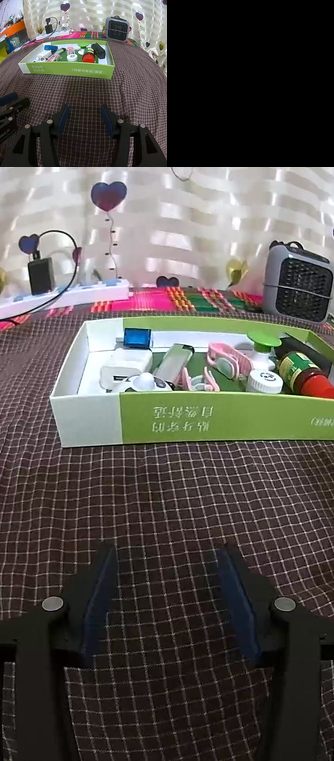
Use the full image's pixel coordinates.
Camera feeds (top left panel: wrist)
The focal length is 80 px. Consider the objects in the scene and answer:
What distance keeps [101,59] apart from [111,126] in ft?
0.588

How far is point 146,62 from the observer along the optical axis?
219 mm

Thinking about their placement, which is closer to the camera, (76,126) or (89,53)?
(76,126)

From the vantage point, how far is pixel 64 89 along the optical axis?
0.146 meters

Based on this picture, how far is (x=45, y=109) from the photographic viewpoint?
11.9 centimetres

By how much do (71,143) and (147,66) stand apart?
0.996ft

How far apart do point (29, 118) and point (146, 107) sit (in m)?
0.218

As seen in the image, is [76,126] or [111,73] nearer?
[76,126]

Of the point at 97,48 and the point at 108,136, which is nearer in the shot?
the point at 108,136

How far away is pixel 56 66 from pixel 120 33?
33.2 centimetres

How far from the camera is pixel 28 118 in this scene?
10.5 centimetres

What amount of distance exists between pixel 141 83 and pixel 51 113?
20.3cm

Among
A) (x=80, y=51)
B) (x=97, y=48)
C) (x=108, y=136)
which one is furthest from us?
(x=80, y=51)

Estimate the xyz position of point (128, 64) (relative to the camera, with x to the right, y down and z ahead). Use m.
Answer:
(0.135, -0.058, 0.203)

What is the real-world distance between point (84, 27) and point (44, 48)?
0.351 m

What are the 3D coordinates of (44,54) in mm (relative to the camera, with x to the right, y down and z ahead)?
(-117, -86, 202)

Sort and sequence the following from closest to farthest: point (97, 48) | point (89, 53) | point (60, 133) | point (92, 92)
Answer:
point (60, 133) < point (92, 92) < point (89, 53) < point (97, 48)

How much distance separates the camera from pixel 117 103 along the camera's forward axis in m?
0.123

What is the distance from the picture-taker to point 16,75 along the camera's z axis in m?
0.182

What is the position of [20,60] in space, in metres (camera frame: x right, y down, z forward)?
(-0.270, -0.100, 0.245)

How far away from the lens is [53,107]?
0.122m

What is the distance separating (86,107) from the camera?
121 mm

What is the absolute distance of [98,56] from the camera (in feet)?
0.663
